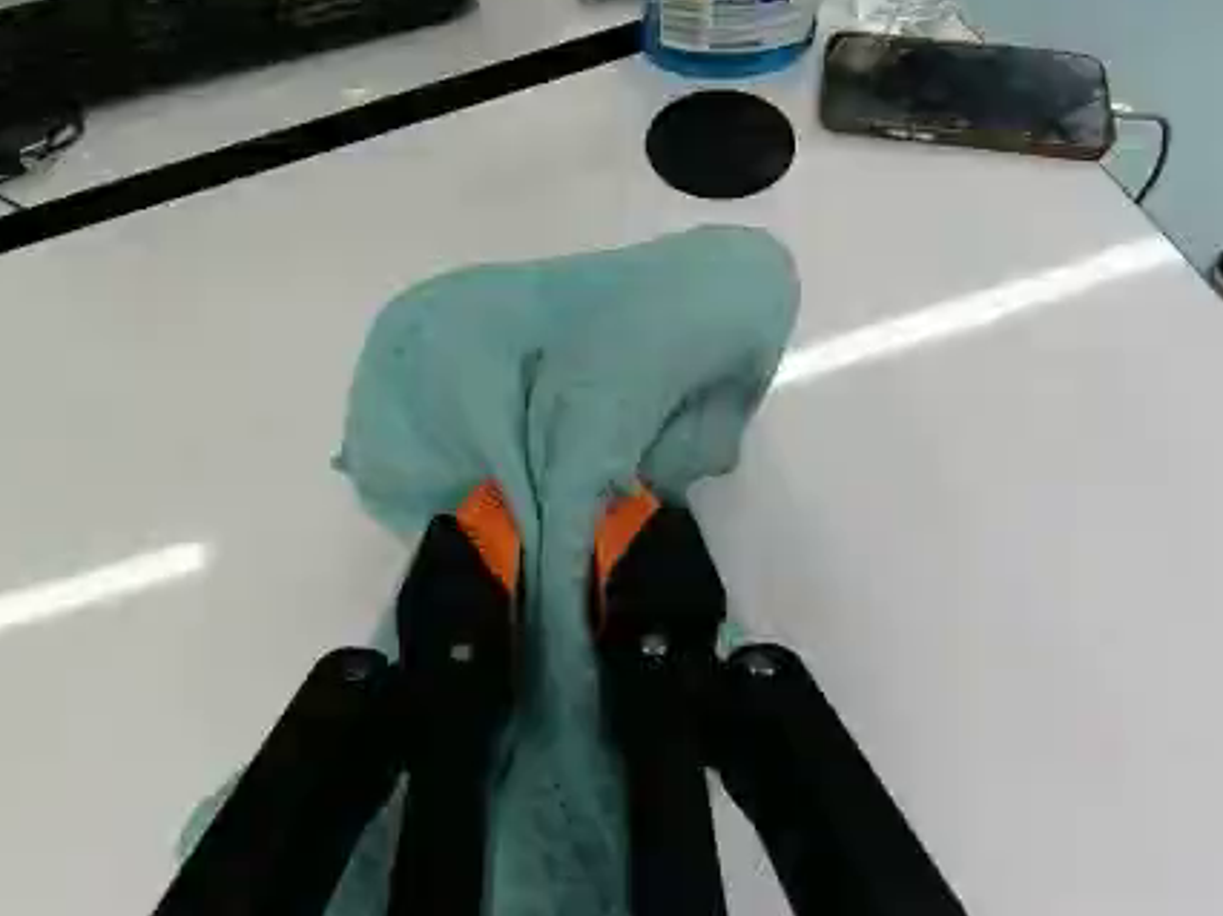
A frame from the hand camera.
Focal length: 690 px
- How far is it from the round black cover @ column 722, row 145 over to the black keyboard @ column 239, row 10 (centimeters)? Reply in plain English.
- The estimated distance from the black keyboard @ column 239, row 10 to the round black cover @ column 722, row 145 is 34.8 centimetres.
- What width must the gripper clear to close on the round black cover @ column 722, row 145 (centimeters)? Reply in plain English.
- In reality, the round black cover @ column 722, row 145 is 8.9 centimetres wide.
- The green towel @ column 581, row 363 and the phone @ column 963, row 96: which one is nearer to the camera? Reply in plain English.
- In the depth comparison of the green towel @ column 581, row 363 and the phone @ column 963, row 96, the closer one is the green towel.
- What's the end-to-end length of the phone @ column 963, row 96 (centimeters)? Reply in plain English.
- The true length of the phone @ column 963, row 96, not its pixel size, is 16.9 centimetres.
